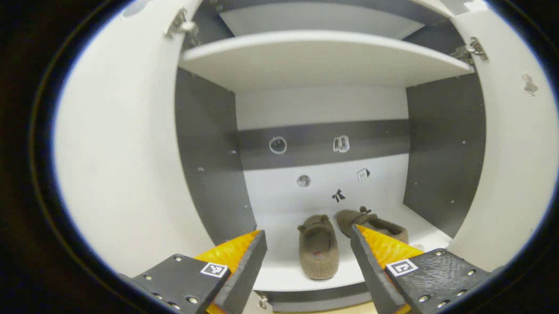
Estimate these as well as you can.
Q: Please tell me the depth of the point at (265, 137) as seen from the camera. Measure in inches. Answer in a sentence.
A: The point at (265, 137) sits 16.7 in from the camera.
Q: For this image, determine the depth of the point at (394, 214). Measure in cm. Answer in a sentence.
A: The point at (394, 214) appears at a camera distance of 41.0 cm.
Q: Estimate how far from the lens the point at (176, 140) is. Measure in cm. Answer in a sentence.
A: From the viewpoint of this photo, the point at (176, 140) is 17.3 cm away.
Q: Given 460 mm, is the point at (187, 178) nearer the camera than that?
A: yes
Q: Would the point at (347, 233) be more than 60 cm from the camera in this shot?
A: no
